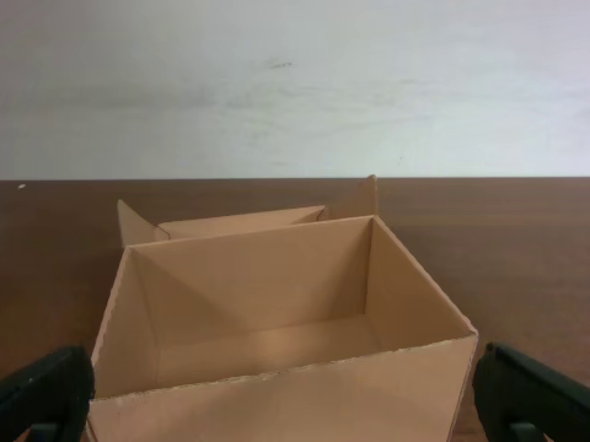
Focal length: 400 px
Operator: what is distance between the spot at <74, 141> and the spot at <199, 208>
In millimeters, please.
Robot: 263 mm
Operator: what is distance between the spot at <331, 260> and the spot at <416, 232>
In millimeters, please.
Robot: 193 mm
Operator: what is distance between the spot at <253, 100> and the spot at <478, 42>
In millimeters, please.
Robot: 320 mm
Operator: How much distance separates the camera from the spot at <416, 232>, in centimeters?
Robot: 48.0 cm
